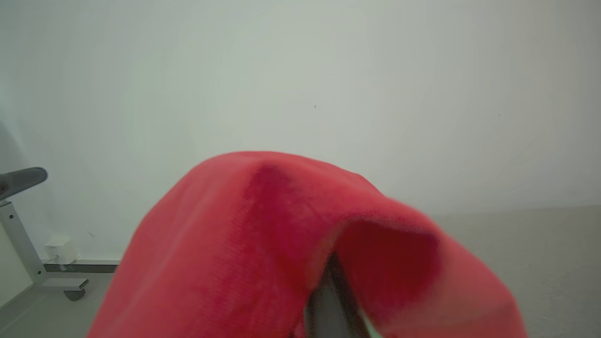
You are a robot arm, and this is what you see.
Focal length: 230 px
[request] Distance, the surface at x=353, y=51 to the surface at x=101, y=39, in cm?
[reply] 70.5cm
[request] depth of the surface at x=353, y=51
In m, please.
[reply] 0.610m
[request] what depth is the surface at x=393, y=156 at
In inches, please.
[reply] 27.7in
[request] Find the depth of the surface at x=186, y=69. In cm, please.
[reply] 64.6cm
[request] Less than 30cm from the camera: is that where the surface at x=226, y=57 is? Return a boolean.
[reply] false
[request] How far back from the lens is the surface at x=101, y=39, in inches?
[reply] 24.5in
